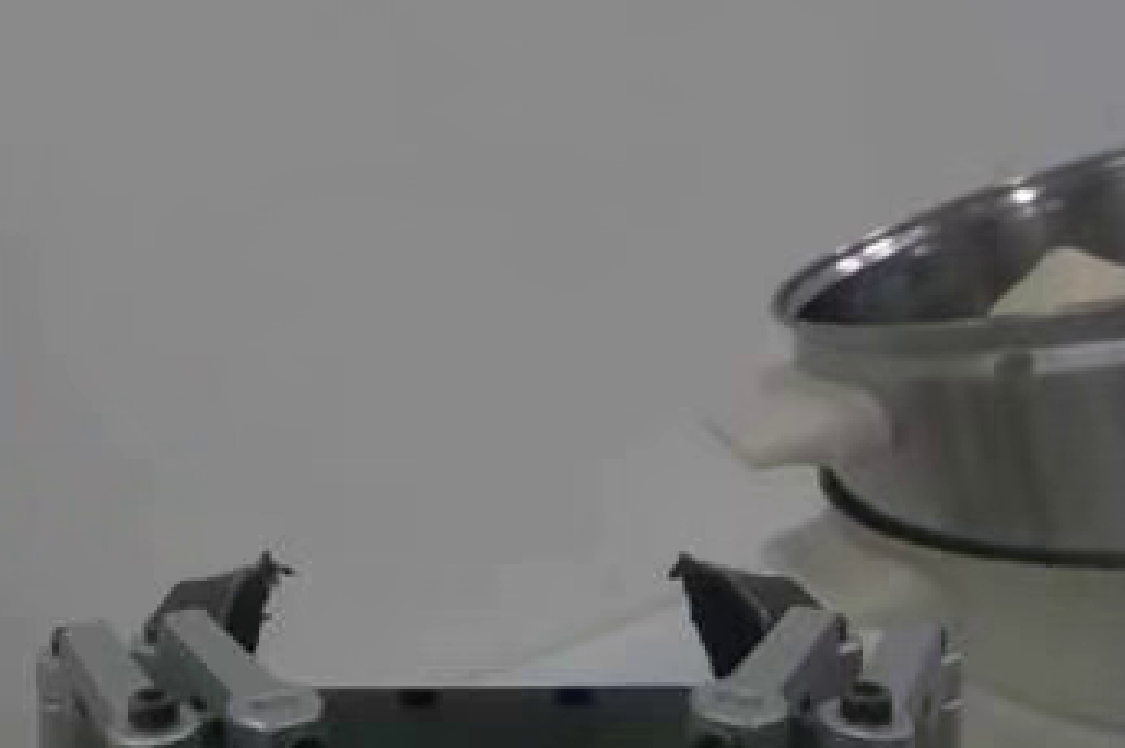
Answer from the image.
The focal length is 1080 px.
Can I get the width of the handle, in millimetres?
58 millimeters
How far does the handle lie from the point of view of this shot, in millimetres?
350 millimeters
